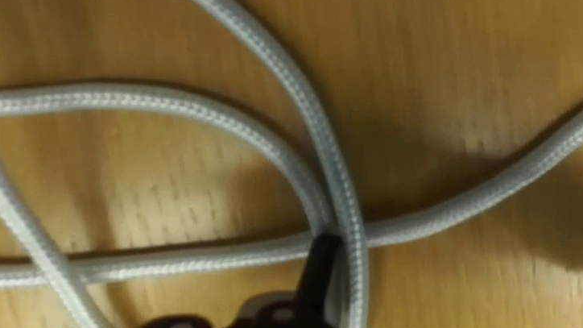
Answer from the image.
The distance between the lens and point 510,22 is 0.153 meters.
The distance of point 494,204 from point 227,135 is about 0.077 meters.
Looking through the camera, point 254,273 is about 0.169 meters away.
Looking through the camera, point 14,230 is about 0.159 meters away.
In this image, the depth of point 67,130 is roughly 0.162 meters.
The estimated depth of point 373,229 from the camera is 0.163 meters.
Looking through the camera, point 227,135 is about 0.161 meters away.
